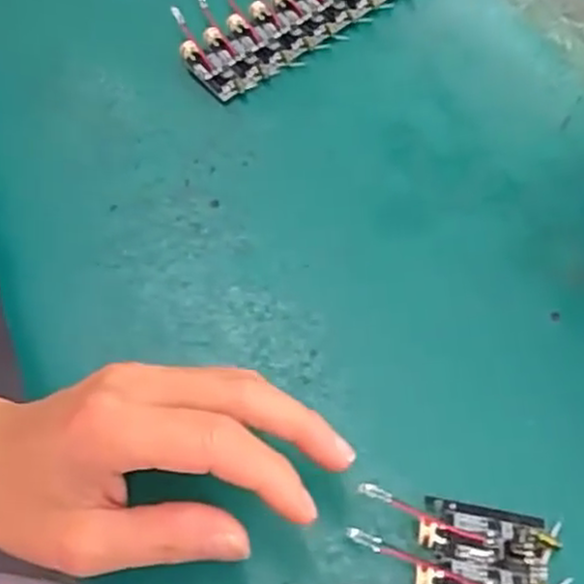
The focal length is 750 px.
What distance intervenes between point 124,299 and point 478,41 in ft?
0.753

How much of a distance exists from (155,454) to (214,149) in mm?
182

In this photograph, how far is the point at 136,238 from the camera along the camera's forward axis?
1.123ft

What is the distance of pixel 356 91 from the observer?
1.238 ft

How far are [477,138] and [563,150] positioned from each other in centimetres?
4.0

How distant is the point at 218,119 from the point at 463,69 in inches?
5.10

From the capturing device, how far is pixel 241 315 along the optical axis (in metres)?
0.328

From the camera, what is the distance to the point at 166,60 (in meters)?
0.393

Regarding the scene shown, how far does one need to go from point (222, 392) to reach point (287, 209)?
0.132m

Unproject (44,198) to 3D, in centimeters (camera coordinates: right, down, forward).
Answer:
(-11.9, -4.6, 35.1)

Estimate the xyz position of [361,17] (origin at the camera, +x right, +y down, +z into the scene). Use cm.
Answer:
(3.8, -15.4, 40.3)

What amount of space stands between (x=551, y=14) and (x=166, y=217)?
0.793ft

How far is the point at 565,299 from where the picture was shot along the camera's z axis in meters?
0.318

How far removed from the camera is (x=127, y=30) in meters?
0.405

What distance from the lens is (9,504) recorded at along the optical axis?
23.8 centimetres

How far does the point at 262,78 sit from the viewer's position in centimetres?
38.4

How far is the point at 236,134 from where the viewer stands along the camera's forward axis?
366 millimetres

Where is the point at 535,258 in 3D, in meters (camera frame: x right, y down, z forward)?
(0.104, -0.016, 0.327)
